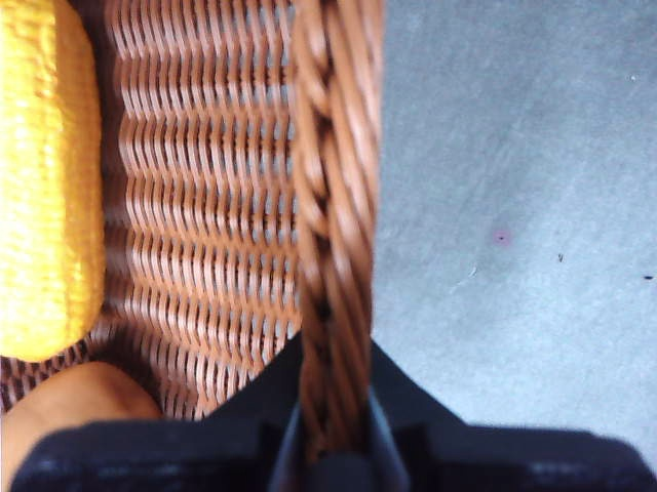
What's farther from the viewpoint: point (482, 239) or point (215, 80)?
point (482, 239)
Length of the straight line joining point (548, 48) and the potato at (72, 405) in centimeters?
30.5 cm
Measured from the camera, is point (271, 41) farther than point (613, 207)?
no
